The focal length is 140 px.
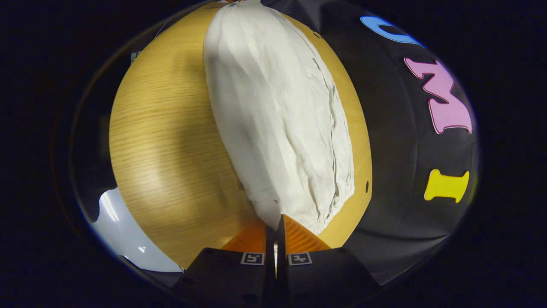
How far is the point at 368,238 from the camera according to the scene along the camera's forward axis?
0.46 m

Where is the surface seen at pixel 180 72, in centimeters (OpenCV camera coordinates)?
(-9.0, -9.4, 8.3)

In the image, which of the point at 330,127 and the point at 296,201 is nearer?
the point at 296,201

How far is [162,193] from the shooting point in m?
0.08

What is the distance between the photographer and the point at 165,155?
0.270 ft

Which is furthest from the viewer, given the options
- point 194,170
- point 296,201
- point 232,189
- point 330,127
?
point 330,127

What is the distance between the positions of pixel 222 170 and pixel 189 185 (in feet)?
0.11

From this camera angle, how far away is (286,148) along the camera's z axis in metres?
0.15

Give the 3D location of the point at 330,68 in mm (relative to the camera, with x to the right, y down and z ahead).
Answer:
(192, -344, 342)

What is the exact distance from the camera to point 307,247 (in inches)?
2.97

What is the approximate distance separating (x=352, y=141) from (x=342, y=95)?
16.9cm

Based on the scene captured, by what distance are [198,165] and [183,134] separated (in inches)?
1.26

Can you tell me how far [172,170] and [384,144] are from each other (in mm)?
731

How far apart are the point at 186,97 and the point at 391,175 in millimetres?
781

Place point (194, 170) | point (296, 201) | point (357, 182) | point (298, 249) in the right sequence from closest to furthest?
1. point (298, 249)
2. point (194, 170)
3. point (296, 201)
4. point (357, 182)

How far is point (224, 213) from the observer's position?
0.369 feet

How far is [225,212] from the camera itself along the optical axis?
113 mm

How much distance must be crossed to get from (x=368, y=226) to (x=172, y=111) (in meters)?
0.87

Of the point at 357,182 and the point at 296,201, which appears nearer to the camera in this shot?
the point at 296,201

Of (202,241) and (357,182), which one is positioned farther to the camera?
(357,182)

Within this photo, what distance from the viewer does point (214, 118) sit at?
0.11 metres

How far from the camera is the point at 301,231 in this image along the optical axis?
102mm

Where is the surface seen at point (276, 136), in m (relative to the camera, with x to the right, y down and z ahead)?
(0.002, -0.025, 0.143)
